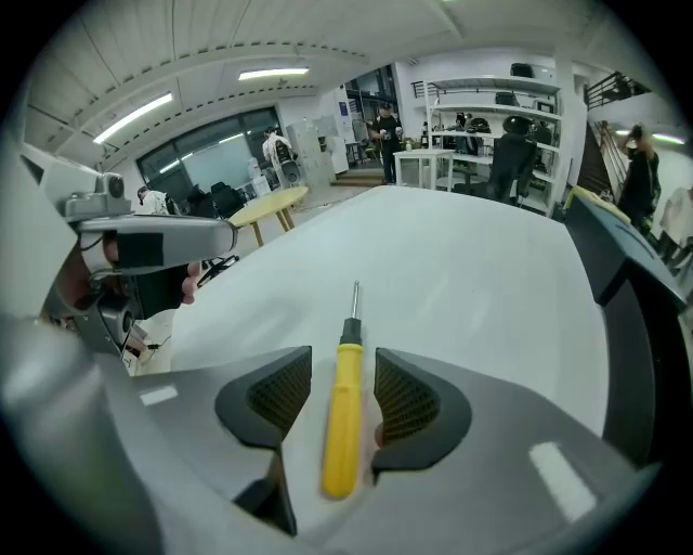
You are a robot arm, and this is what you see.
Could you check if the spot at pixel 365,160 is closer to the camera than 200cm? No
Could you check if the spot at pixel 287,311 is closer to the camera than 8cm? No
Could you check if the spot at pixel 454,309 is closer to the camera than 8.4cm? No
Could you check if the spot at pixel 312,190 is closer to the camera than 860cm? Yes
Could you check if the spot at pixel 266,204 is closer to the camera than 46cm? No
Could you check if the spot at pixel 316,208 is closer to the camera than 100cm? No
